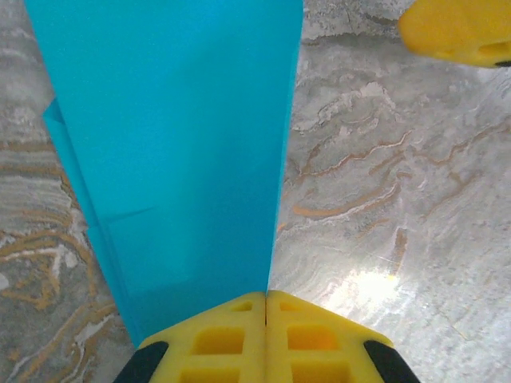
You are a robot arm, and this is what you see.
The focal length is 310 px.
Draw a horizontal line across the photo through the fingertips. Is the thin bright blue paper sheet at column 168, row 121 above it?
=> Yes.
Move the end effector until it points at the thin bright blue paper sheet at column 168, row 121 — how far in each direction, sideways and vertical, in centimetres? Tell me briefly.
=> Approximately 3.3 cm to the left and 4.7 cm up.
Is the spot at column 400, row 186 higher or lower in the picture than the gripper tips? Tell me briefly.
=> The spot at column 400, row 186 is higher in the picture.
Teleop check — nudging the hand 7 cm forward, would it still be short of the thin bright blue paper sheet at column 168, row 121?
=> No.
